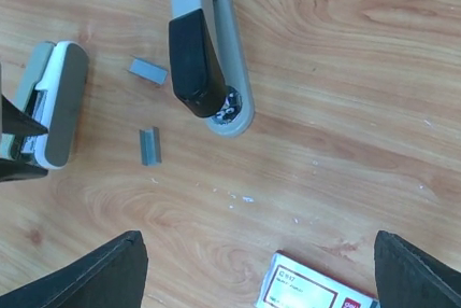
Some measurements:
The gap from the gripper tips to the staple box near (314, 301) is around 0.152m.
